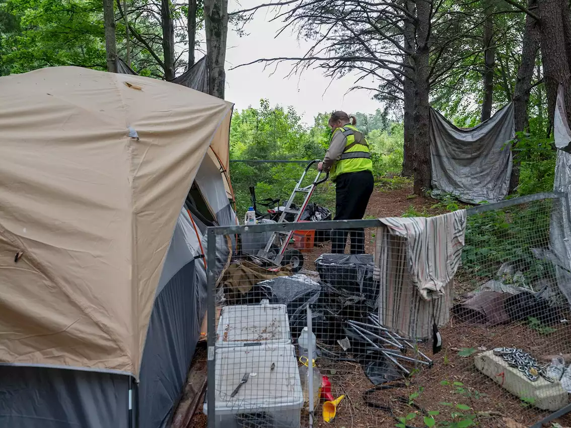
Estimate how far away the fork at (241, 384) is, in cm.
227.0
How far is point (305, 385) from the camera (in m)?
2.600
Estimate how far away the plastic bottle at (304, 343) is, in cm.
288.3
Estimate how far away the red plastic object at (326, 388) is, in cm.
260.2
